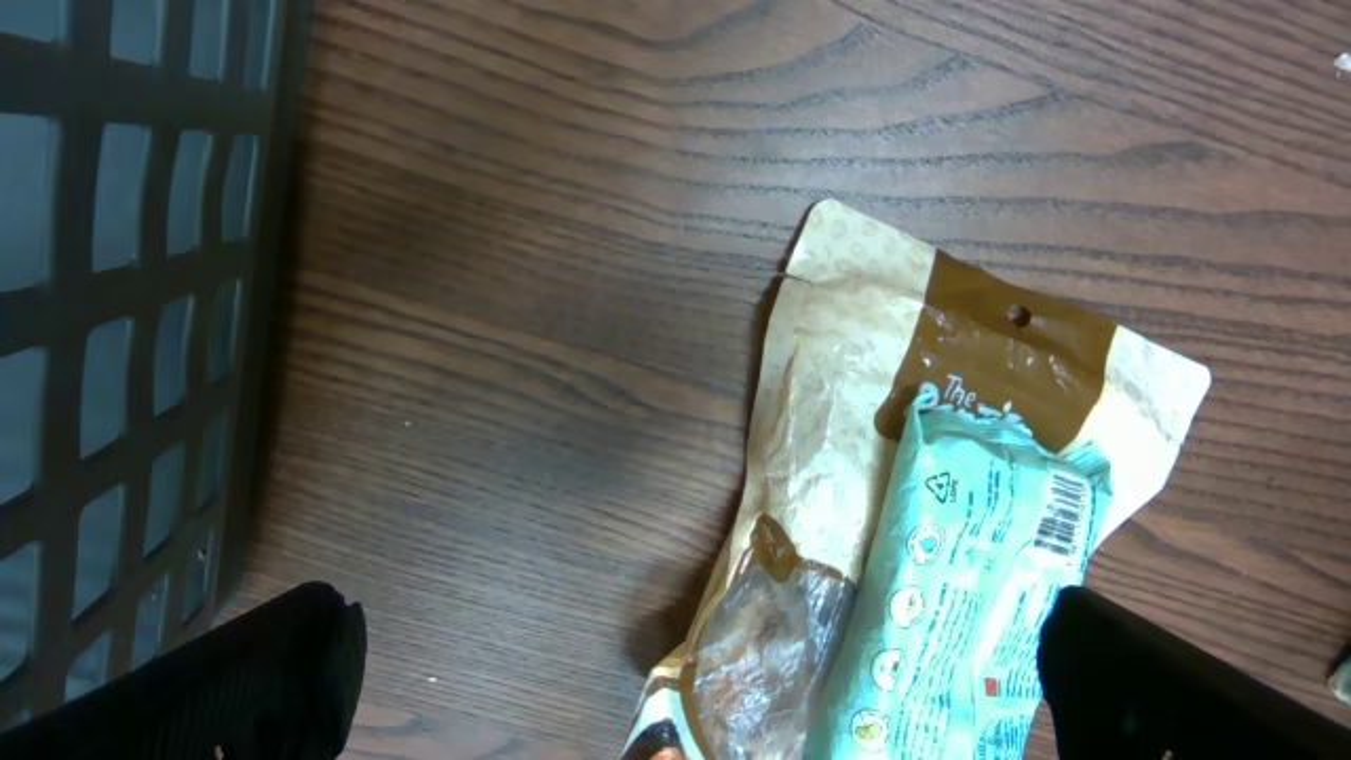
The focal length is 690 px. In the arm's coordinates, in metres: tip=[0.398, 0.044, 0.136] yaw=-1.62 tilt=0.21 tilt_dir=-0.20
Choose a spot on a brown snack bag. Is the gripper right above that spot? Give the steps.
Brown snack bag: pixel (902, 328)
Going straight down, the gripper lands at: (664, 376)
Gap right in the picture ≈ 0.074 m
Gap up in the picture ≈ 0.020 m
Picture right, in the arm's axes = (cos(yaw), sin(yaw)) = (cos(-1.62), sin(-1.62)) = (-0.049, -0.999)
Picture up, in the arm's axes = (-sin(yaw), cos(yaw)) = (0.999, -0.049)
Move = gap right × picture right + gap up × picture up = 0.074 × (-0.049, -0.999) + 0.020 × (0.999, -0.049) = (0.016, -0.075) m
Target = tip + move = (0.398, 0.044) + (0.016, -0.075) = (0.414, -0.031) m
Length of the move = √(0.016² + (-0.075)²) = 0.077 m
Lined up (within 0.02 m)? 0.077 ≥ 0.02, so no
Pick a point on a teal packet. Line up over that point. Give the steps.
Teal packet: pixel (993, 516)
Going straight down, the gripper lands at: (664, 376)
Gap right in the picture ≈ 0.099 m
Gap up in the picture ≈ -0.033 m
Picture right, in the arm's axes = (cos(yaw), sin(yaw)) = (cos(-1.62), sin(-1.62)) = (-0.049, -0.999)
Picture up, in the arm's axes = (-sin(yaw), cos(yaw)) = (0.999, -0.049)
Move = gap right × picture right + gap up × picture up = 0.099 × (-0.049, -0.999) + (-0.033) × (0.999, -0.049) = (-0.038, -0.097) m
Target = tip + move = (0.398, 0.044) + (-0.038, -0.097) = (0.360, -0.053) m
Length of the move = √((-0.038)² + (-0.097)²) = 0.104 m
Lined up already (within 0.02 m)? 0.104 ≥ 0.02, so no
